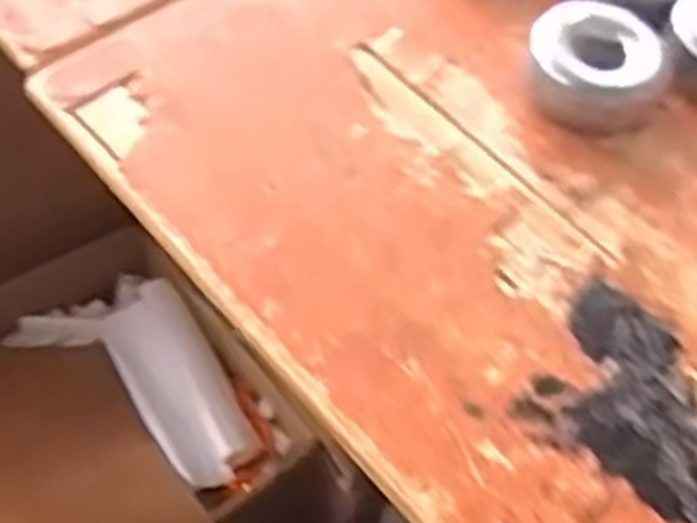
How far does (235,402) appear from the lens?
0.949 meters

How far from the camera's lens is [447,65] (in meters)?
0.591

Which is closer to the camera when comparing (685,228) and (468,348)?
(468,348)

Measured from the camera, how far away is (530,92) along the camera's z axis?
58.3cm

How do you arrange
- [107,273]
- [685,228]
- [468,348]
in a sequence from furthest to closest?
[107,273] → [685,228] → [468,348]

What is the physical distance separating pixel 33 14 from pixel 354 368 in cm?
28.4

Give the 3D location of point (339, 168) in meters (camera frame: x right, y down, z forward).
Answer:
(-0.005, -0.049, 0.539)

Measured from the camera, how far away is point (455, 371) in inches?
18.73

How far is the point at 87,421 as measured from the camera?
2.943 ft

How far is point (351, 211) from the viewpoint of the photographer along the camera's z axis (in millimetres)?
520

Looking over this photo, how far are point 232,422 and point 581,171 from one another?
0.497 m

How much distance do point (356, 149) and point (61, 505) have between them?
0.440m

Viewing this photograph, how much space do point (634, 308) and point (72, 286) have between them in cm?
66.5

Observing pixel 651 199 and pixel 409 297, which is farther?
pixel 651 199

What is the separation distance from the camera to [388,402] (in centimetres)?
46.1

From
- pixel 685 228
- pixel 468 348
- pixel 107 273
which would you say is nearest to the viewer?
pixel 468 348

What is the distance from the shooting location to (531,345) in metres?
0.488

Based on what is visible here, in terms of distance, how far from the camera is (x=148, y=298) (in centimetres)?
99.6

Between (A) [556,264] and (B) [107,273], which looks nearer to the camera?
(A) [556,264]

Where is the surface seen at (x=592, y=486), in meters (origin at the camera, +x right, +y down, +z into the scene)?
(0.106, 0.098, 0.451)

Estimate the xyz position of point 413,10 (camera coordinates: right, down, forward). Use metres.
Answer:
(0.038, -0.148, 0.610)

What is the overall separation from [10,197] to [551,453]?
645mm

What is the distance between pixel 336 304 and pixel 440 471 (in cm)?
9.3
